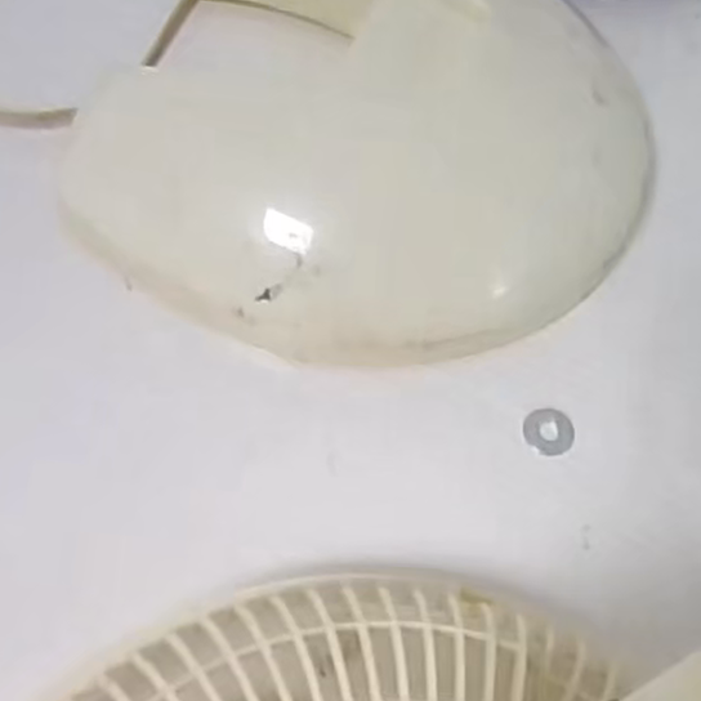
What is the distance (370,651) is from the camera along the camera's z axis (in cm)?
22.0

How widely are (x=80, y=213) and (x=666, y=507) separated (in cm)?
21.1

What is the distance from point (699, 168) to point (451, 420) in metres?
0.14

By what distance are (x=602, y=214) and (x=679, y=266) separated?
42 millimetres

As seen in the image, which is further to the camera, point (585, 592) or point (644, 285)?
point (644, 285)

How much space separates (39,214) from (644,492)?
22.0cm

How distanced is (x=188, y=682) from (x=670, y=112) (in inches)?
11.11

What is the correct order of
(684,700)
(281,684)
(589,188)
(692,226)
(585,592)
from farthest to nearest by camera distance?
(692,226)
(589,188)
(585,592)
(281,684)
(684,700)

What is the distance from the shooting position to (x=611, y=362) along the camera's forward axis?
32.0 cm

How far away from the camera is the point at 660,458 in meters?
0.30

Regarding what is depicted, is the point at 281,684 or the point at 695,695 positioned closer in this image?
the point at 695,695

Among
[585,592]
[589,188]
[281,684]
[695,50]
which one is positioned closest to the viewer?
[281,684]

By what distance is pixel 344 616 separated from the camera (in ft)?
0.75

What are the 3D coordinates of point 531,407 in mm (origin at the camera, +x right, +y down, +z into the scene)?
(58, 18, 311)

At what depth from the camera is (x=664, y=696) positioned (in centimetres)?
15.7

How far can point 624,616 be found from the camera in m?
0.28

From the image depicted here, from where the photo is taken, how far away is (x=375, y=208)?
300mm

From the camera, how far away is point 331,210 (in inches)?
11.79

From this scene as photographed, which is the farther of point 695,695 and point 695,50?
point 695,50

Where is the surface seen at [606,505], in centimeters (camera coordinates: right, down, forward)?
(7.8, 4.7, 29.6)

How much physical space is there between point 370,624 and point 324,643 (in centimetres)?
1.3

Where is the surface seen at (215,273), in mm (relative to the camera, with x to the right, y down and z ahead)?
(-42, -24, 305)

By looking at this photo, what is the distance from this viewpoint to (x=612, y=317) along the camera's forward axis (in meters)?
0.33
